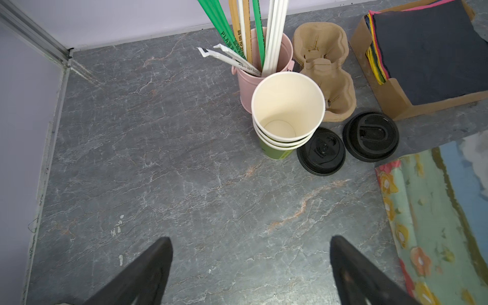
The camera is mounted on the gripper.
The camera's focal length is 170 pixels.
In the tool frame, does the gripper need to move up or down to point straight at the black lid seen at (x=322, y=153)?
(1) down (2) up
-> (1) down
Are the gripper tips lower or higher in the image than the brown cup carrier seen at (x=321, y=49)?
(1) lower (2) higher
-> (1) lower
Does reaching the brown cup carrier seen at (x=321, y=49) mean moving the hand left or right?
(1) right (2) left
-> (1) right
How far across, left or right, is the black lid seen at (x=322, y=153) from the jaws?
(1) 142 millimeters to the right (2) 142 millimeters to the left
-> (1) 142 millimeters to the right
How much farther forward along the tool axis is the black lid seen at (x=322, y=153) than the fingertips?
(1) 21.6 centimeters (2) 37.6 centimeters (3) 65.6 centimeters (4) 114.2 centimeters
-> (1) 21.6 centimeters
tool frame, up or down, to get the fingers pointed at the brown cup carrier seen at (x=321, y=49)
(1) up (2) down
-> (1) up
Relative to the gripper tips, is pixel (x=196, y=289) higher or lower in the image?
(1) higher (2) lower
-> (2) lower
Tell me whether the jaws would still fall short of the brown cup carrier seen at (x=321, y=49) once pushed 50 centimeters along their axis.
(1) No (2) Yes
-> (1) No
